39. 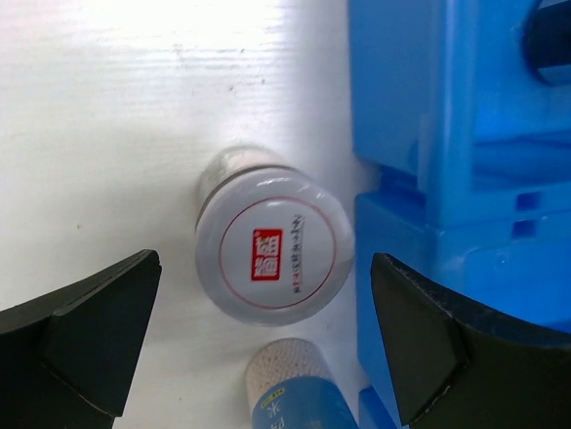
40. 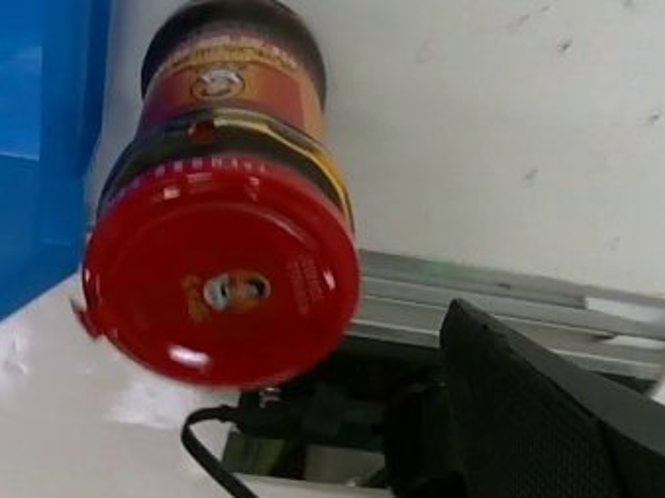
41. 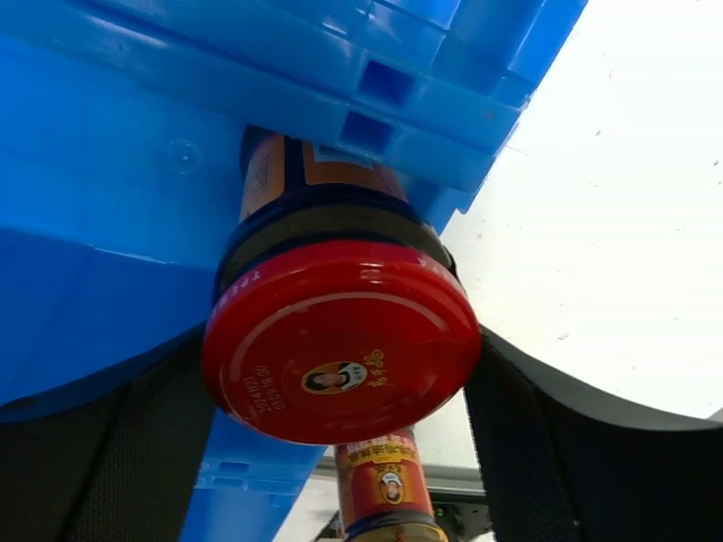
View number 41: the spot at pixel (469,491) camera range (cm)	46.0
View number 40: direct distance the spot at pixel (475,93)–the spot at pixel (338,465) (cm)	22.2
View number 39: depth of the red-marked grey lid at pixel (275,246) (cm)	14.1
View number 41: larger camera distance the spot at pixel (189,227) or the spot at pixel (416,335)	spot at pixel (189,227)
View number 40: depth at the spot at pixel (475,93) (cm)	30.4
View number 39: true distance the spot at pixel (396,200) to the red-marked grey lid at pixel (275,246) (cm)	9.6
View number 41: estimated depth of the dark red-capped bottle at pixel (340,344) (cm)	9.9
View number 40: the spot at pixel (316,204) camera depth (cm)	17.2
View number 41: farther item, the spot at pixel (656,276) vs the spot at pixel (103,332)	spot at pixel (656,276)
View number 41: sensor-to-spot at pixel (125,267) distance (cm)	22.6
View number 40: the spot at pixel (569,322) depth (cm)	38.4
